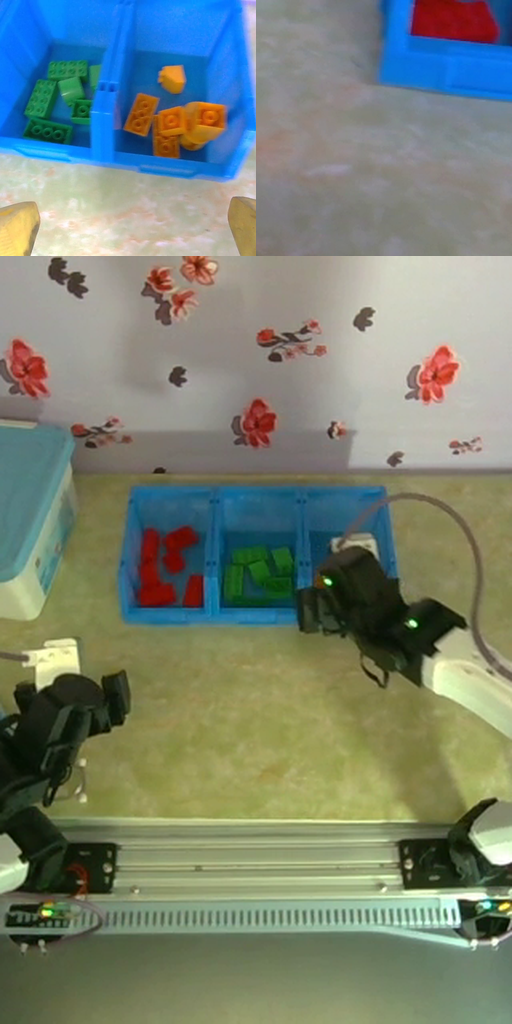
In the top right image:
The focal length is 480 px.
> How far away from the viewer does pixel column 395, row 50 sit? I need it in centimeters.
27.9 cm
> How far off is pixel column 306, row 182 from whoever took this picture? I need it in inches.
11.3 in
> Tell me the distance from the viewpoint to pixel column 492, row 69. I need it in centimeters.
29.2 cm
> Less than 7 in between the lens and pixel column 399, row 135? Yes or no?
no
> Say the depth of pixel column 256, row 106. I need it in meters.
0.312 m
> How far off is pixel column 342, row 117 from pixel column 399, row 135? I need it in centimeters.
3.9 cm
